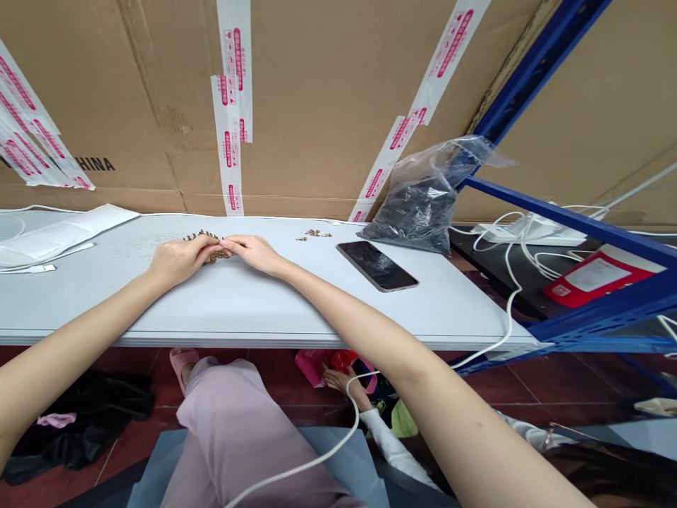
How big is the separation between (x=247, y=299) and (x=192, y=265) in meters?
0.10

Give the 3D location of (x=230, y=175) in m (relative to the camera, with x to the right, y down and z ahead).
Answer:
(-0.232, -0.229, 0.439)

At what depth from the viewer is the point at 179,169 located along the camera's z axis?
404 millimetres

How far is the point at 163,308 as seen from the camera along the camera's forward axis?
24.9 centimetres

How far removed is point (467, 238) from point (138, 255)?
0.73 meters

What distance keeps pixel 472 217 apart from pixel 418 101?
0.42 m

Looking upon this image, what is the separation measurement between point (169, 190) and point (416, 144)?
54.9 centimetres

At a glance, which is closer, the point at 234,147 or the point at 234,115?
the point at 234,115

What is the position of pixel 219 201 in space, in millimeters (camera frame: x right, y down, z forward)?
(-286, -171, 481)

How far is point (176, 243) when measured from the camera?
0.25 meters

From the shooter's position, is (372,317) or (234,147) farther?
(234,147)

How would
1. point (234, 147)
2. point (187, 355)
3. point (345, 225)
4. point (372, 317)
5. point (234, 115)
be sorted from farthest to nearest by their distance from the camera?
point (187, 355)
point (345, 225)
point (234, 147)
point (234, 115)
point (372, 317)

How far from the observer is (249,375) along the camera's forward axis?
0.43 meters

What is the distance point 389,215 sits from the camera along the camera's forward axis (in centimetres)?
50.3

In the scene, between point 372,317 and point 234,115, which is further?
point 234,115

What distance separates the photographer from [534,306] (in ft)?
1.49

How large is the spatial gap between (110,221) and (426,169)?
2.182 feet

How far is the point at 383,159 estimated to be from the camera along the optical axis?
0.50 metres

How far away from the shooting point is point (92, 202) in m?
0.39

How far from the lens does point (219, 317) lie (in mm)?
261

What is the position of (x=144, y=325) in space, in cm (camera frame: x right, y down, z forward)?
(-24.1, 12.1, 22.6)

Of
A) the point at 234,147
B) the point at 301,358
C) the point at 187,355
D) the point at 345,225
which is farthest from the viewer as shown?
the point at 301,358

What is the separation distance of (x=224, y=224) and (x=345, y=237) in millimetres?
286
